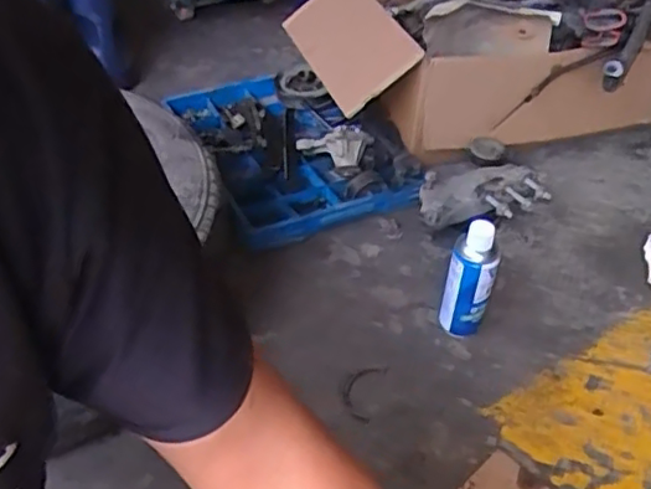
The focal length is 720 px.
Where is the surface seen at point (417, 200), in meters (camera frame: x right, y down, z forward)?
(0.168, -0.080, 1.304)

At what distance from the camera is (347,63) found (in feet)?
4.442

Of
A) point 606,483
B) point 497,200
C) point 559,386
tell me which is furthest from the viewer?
point 497,200

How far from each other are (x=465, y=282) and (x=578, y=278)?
0.284m

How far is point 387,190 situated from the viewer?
50.30 inches

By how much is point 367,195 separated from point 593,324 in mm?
435

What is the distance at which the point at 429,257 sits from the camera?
3.952ft

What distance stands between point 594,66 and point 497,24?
0.620ft

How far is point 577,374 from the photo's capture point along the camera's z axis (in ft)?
3.412

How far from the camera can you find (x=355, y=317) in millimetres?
1126

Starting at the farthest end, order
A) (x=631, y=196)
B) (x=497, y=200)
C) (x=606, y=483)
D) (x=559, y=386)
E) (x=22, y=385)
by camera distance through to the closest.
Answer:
(x=631, y=196) > (x=497, y=200) > (x=559, y=386) > (x=606, y=483) > (x=22, y=385)

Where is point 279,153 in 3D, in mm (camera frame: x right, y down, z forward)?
(-87, -173, 1365)

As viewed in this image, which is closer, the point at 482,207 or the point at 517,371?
the point at 517,371

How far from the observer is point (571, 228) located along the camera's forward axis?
1304mm

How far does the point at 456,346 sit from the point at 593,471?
0.257 m

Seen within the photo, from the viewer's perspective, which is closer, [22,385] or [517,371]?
[22,385]

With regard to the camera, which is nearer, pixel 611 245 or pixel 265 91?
pixel 611 245

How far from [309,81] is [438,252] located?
19.93 inches

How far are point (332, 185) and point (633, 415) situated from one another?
629 millimetres

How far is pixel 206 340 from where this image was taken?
13.24 inches

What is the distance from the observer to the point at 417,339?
108.6cm

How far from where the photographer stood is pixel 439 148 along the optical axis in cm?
137.8

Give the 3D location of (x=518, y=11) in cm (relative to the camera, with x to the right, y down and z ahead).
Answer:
(34.3, -41.2, 125.9)
